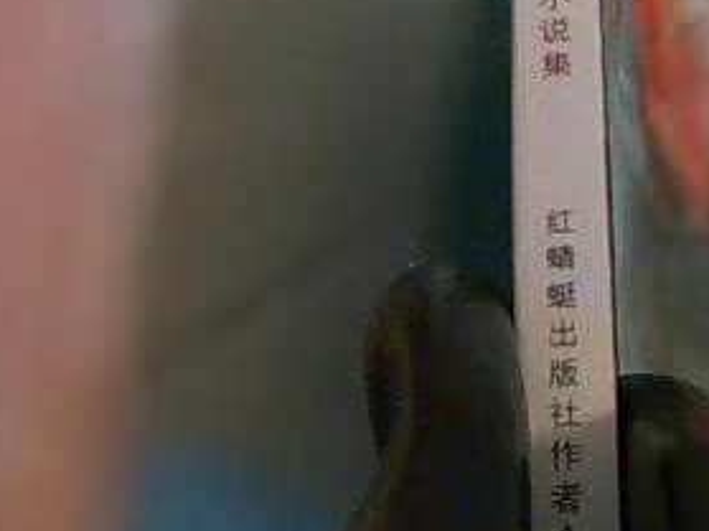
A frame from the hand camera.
whether the surface at column 540, row 316 is farther from the viewer than the surface at column 148, row 453
(yes/no)
no

whether the surface at column 153, row 323 is farther from the viewer than the surface at column 570, row 143
(yes/no)
yes

whether the surface at column 97, row 514 is farther from the viewer than the surface at column 550, row 105
(yes/no)
yes

